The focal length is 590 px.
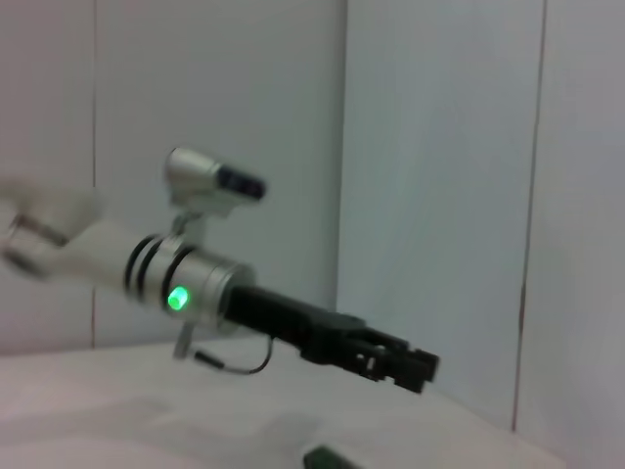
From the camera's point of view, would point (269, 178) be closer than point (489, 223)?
No

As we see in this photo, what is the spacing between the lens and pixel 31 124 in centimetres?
72.6

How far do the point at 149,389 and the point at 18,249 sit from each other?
267mm

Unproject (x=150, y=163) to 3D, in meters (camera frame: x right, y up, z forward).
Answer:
(-0.215, 0.095, 0.792)

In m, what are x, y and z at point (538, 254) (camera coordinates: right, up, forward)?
(0.228, -0.020, 0.600)

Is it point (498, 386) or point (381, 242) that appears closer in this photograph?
point (498, 386)

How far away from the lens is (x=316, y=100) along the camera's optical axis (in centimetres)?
88.5

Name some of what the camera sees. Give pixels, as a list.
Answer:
- green case [328,457]

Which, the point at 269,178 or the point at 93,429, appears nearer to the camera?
the point at 93,429

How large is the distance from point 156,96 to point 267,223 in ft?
0.767

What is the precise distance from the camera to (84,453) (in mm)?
534

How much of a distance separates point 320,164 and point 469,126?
282mm

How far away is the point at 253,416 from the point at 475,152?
1.243 feet

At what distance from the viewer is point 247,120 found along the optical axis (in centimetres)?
84.2

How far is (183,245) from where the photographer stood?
473mm

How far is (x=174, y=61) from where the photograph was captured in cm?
78.9

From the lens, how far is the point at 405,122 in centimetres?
77.3

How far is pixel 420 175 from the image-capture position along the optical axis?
74.9cm
